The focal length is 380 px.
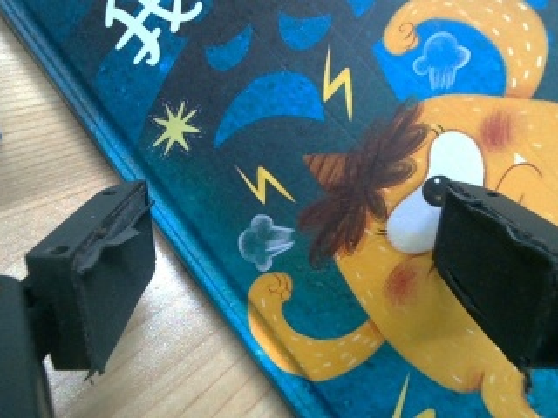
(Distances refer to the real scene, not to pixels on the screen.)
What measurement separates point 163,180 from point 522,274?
4.00 inches

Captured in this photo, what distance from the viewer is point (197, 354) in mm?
112

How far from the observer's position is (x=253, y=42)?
0.12m

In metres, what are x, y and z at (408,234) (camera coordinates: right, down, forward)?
(0.036, 0.007, 0.106)

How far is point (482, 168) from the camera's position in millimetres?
103

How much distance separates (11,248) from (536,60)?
15.4cm

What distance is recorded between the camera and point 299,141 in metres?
0.11

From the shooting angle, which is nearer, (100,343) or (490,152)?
(100,343)

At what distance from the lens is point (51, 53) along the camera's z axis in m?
0.14

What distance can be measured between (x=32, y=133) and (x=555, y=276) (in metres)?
0.15

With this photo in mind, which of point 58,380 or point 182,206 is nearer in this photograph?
point 58,380

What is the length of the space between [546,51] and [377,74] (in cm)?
4.3

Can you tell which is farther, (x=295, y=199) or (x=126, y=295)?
(x=295, y=199)

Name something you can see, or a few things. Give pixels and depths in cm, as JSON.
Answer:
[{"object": "cover", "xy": [391, 175], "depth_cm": 10.6}]

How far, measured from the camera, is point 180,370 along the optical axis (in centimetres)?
10.8

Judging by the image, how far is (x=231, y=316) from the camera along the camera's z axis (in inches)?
4.70

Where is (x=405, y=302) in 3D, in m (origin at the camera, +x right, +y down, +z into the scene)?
(0.035, 0.026, 0.106)

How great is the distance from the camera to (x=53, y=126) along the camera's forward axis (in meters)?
0.13
